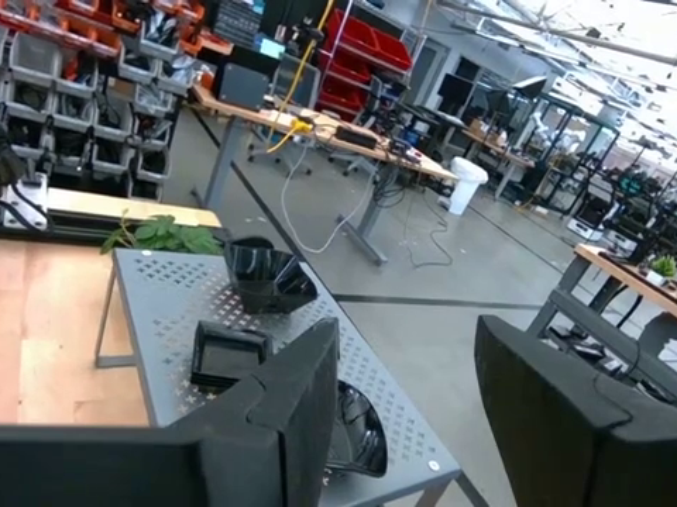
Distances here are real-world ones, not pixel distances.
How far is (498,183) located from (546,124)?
33.70 inches

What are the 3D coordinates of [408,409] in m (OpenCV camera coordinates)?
(0.065, 0.145, 0.420)

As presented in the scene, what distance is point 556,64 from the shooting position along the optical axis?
4.971 meters

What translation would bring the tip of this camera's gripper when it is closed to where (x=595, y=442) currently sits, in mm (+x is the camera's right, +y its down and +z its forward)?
(18, 6, -51)

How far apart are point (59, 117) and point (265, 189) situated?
66.33 inches

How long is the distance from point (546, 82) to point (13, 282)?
5.516 meters

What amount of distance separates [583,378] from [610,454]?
0.66 inches

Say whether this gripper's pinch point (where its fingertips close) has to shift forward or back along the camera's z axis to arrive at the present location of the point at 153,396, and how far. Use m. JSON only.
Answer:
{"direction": "forward", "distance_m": 0.222}

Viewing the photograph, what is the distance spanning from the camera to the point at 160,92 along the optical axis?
209.8cm

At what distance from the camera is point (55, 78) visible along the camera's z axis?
190.6 cm

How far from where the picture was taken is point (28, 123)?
1973 mm

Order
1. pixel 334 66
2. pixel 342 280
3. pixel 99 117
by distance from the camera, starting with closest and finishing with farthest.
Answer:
pixel 99 117 < pixel 342 280 < pixel 334 66

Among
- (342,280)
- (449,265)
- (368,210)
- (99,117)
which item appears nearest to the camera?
(99,117)

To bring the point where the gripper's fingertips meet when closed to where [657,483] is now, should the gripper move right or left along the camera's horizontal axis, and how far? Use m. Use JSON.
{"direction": "right", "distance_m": 0.019}

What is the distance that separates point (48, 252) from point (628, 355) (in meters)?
2.499

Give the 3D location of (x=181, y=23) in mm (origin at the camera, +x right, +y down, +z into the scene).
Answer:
(-685, -1008, 2020)

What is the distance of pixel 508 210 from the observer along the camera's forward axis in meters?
5.627

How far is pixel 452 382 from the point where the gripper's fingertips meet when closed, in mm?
2323

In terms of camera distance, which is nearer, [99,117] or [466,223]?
[99,117]

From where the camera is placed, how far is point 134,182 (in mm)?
2296

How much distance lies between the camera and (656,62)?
4.374 m

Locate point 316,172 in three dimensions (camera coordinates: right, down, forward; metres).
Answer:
(-0.206, -0.784, 4.439)

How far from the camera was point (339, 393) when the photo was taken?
0.368 meters

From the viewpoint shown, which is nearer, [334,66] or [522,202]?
[334,66]

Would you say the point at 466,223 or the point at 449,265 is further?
the point at 466,223

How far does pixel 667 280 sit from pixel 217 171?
8.156 ft

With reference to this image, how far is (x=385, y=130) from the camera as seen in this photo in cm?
331.9
